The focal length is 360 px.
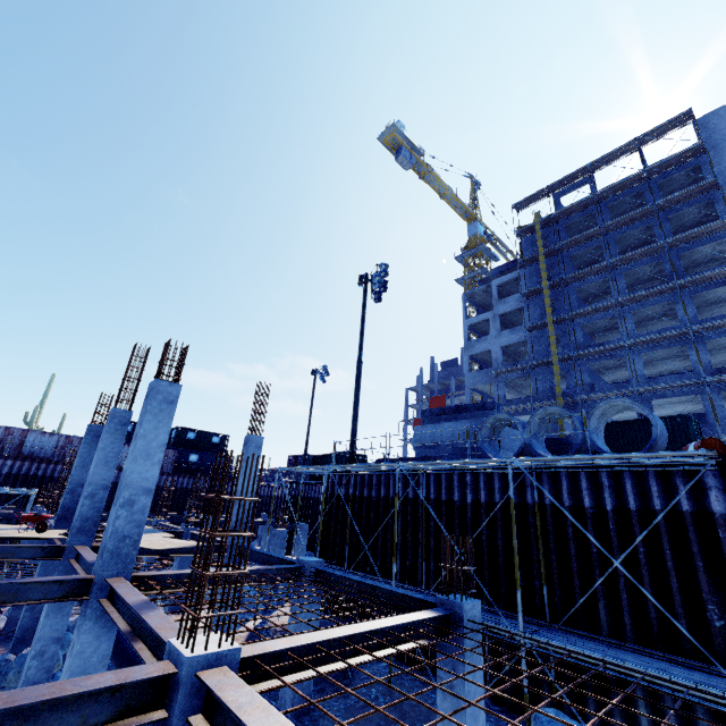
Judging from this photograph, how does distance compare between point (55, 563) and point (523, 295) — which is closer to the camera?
point (55, 563)

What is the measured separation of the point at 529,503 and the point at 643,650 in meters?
3.68

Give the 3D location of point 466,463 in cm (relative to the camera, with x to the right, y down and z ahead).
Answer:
(329, 318, 1151)

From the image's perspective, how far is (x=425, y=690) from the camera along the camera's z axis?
13.2ft

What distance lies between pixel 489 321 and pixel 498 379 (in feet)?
28.0

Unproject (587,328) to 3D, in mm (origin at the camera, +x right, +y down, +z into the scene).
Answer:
(22122, -3416, 35844)

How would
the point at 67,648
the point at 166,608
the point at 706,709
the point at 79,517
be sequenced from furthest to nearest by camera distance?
the point at 166,608, the point at 67,648, the point at 79,517, the point at 706,709

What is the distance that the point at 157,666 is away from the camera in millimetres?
3762

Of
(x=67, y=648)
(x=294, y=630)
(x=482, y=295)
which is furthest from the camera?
(x=482, y=295)

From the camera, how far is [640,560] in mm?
8445

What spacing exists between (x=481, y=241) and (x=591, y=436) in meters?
58.0

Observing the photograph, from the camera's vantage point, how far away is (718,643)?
7230 millimetres

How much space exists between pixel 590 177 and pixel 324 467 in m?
39.1

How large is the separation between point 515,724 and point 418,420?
71598 millimetres

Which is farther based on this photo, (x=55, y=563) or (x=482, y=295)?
(x=482, y=295)

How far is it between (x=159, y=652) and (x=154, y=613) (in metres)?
0.77

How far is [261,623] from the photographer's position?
1427 centimetres

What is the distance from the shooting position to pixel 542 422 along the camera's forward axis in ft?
40.0

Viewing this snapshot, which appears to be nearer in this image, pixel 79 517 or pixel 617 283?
pixel 79 517

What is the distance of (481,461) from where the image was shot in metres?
10.3

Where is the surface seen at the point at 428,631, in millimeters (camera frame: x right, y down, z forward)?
(1144, 4706, 6367)

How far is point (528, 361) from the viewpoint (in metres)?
37.1

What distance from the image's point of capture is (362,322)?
20.7 metres
